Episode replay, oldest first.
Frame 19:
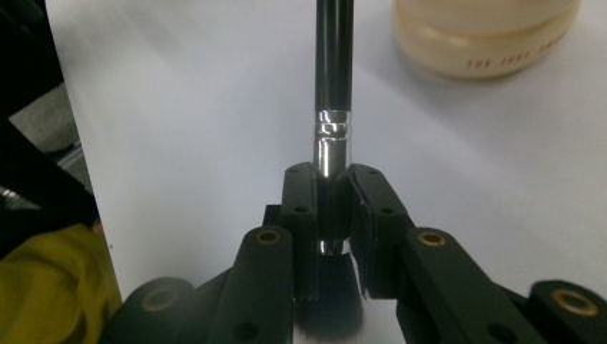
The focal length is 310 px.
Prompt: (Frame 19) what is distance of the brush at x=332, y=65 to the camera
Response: Depth: 8.4 centimeters.

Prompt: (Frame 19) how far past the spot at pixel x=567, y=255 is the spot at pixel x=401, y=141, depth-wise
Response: The spot at pixel x=401, y=141 is farther by 4.6 centimeters.

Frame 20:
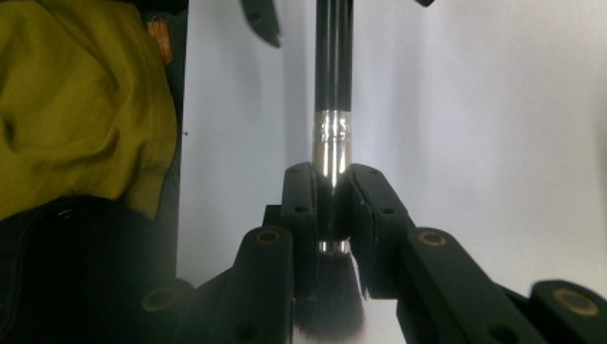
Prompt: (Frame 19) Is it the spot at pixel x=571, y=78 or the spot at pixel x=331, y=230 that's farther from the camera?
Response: The spot at pixel x=571, y=78 sits farther back.

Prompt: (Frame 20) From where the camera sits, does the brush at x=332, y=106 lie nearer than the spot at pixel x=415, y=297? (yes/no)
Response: No

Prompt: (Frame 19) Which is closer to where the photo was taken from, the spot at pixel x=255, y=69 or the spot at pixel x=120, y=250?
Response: Should be the spot at pixel x=120, y=250.

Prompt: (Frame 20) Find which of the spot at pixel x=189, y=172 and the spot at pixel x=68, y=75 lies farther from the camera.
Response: The spot at pixel x=68, y=75 is the farther one.

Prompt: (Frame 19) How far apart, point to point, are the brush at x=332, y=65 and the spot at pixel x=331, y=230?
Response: They're about 4.7 centimeters apart.

